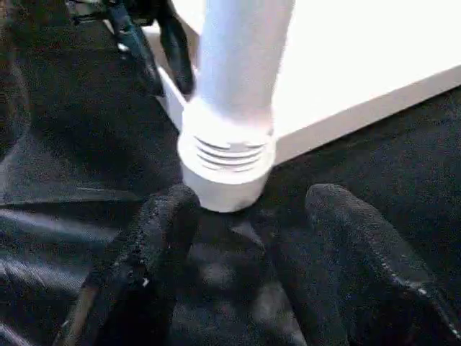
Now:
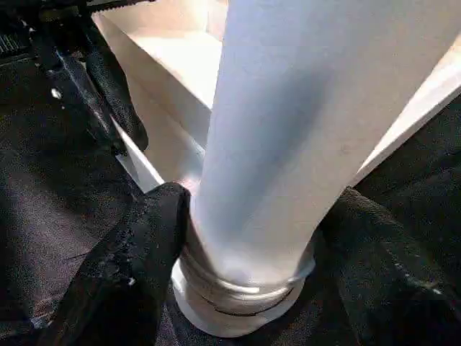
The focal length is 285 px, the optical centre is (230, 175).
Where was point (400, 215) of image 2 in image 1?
[399, 145]
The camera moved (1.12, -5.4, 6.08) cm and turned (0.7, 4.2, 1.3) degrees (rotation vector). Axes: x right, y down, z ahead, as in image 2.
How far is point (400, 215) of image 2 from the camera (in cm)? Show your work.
In image 1: (399, 145)
Lens distortion: small
Without the rotation = (399, 145) rotated by (-0.7, -4.2, -1.3) degrees = (371, 146)
Parallax in y = 146 − 215 = -69 px
Pixels from centre = 146 − 175 = -29 px
Depth = (focal length × move down − pixels from centre × move ahead) / parallax = (285 × (-5.4) − (-29) × 6.08) / (-69) = (-1539 − (-176.32)) / (-69) = -1362.68 / (-69) = 19.7 cm
